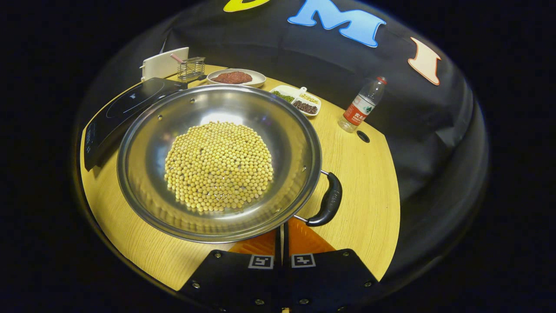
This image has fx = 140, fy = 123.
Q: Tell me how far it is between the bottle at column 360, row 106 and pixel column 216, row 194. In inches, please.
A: 15.6in
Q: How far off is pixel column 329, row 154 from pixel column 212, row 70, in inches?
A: 25.0in
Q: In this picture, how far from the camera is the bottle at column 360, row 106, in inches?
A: 12.1in
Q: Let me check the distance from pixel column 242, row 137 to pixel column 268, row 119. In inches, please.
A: 2.0in
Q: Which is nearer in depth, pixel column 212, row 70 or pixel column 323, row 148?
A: pixel column 323, row 148
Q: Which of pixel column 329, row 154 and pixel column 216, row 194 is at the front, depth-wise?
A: pixel column 216, row 194
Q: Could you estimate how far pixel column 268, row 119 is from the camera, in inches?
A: 8.3in
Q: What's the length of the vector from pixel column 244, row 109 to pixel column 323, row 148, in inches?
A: 7.5in
